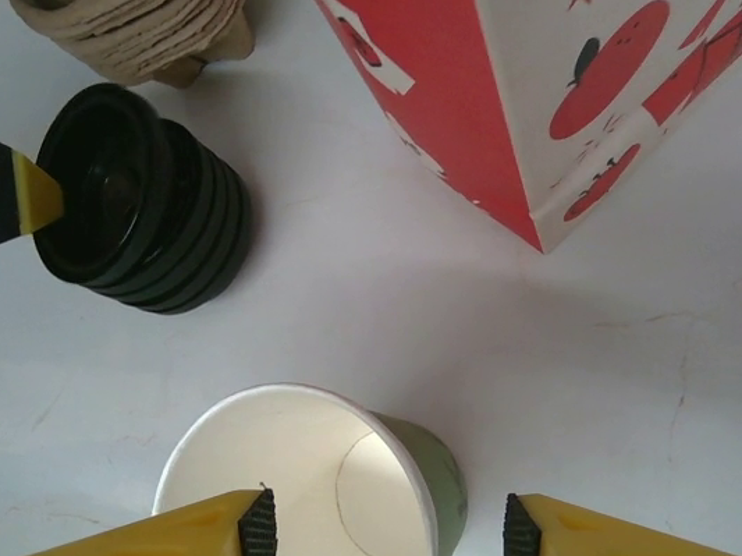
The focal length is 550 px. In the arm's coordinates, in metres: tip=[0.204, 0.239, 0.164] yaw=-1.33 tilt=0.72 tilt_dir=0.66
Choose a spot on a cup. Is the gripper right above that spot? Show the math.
Cup: pixel (368, 487)
Spot straight below the gripper: (507, 463)
Error right in the picture: about -0.065 m
Error up in the picture: about -0.013 m
Picture right, in the arm's axes = (cos(yaw), sin(yaw)) = (cos(-1.33), sin(-1.33)) = (0.238, -0.971)
Picture up, in the arm's axes = (-sin(yaw), cos(yaw)) = (0.971, 0.238)
Move = error right * picture right + error up * picture up = -0.065 * (0.238, -0.971) + (-0.013) * (0.971, 0.238) = (-0.028, 0.060) m
Target = tip + move = (0.204, 0.239) + (-0.028, 0.060) = (0.176, 0.299) m
Length of the move = sqrt((-0.028)^2 + 0.060^2) = 0.066 m
Lined up (within 0.02 m)? 0.066 >= 0.02, so no
